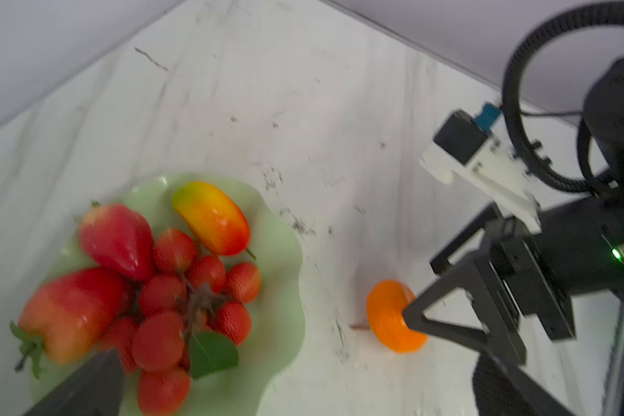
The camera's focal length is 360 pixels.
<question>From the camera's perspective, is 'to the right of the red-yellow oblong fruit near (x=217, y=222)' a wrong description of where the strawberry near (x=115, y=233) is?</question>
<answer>Yes.</answer>
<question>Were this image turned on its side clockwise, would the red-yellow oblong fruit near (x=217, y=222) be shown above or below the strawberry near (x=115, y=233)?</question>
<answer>Below.</answer>
